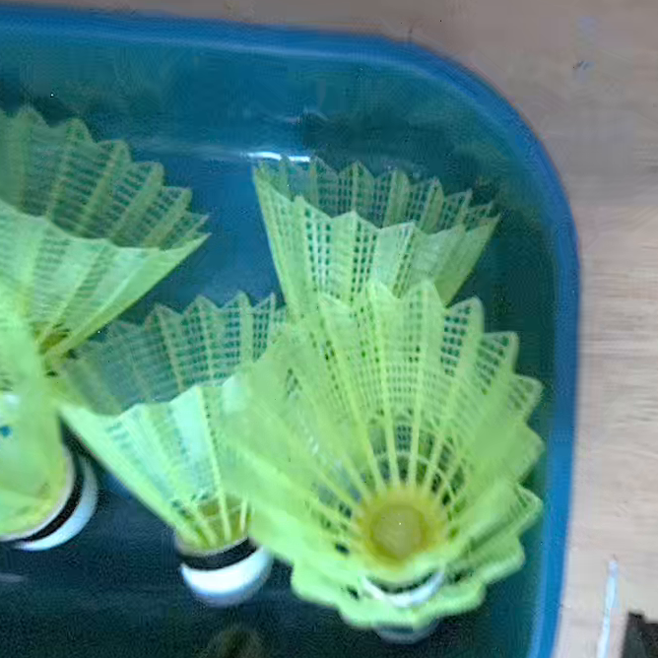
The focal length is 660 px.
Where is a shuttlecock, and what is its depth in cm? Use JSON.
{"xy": [389, 446], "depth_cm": 14.5}
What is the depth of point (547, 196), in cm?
14.2
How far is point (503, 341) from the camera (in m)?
0.150
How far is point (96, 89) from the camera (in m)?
0.170
